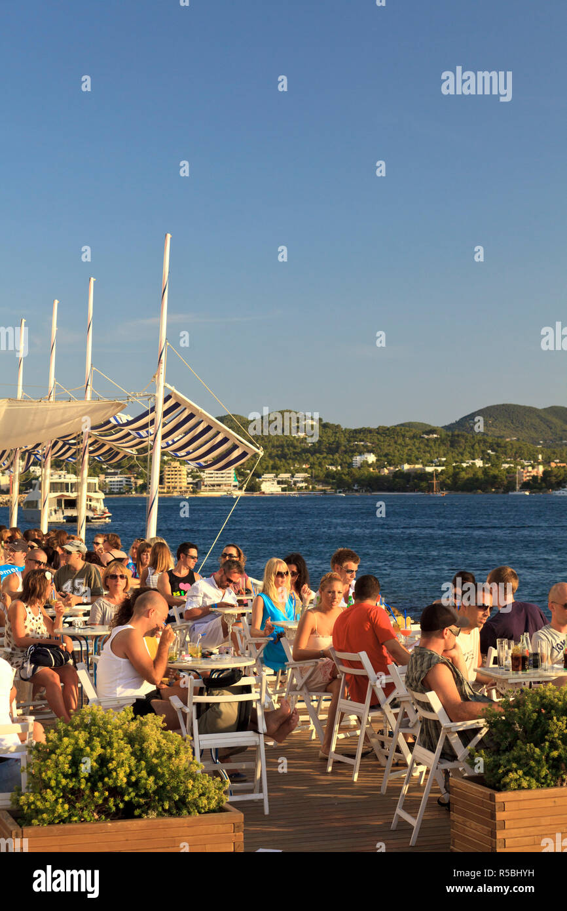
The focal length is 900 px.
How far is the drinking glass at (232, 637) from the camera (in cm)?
805.5
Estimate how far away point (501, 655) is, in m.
5.152
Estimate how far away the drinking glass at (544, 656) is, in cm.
514.8
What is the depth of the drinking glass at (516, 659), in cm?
506.6
